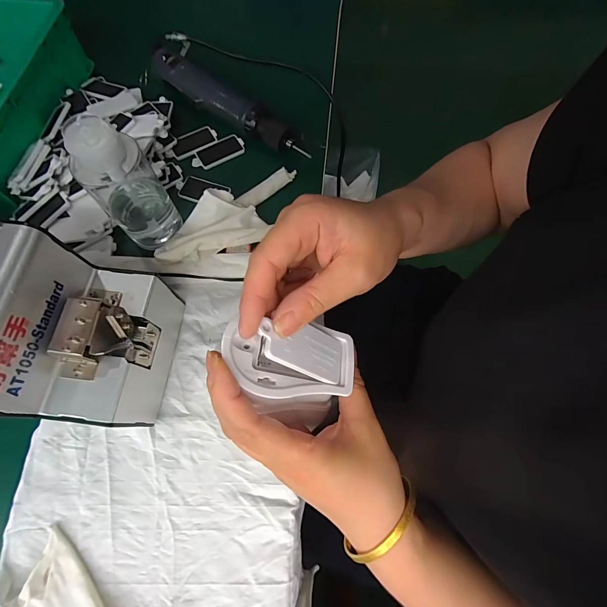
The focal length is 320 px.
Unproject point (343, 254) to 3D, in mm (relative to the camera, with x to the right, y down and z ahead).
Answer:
(24, -29, 192)

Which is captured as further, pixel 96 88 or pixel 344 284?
pixel 96 88

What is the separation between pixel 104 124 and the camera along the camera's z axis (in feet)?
0.887

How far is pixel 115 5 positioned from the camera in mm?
556

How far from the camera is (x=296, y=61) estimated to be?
700 millimetres

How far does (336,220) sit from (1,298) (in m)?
0.219

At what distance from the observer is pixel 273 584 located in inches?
10.61

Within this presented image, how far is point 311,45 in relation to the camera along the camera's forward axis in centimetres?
65.3

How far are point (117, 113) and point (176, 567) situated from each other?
0.511m

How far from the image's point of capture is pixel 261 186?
396mm

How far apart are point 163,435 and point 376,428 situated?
209 mm

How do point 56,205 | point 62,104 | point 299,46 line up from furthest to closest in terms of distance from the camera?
point 299,46
point 62,104
point 56,205

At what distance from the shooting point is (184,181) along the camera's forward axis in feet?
1.344

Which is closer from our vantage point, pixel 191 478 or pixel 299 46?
pixel 191 478

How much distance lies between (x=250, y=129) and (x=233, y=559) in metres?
0.459

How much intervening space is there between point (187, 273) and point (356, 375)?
218mm

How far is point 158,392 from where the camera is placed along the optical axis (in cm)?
32.1

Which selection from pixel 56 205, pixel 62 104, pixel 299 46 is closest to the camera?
pixel 56 205

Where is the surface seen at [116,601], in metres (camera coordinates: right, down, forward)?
(-0.153, 0.244, 0.265)

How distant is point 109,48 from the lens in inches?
22.65

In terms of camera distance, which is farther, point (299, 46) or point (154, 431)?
point (299, 46)

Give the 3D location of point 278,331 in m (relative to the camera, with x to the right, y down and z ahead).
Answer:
(-0.015, 0.016, 0.188)

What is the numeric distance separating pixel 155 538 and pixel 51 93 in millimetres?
537
